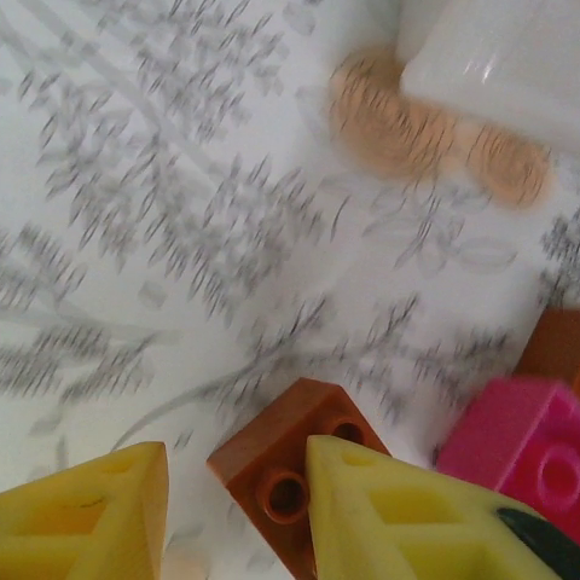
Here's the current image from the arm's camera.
Prompt: How far off is the orange-brown lego located at x=260, y=464 from the hand's fingertips? I need it in inches.
Response: roughly 0.2 inches

Prompt: Is the gripper more to the left than the pink brick located at x=526, y=441 is? Yes or no?
Response: yes

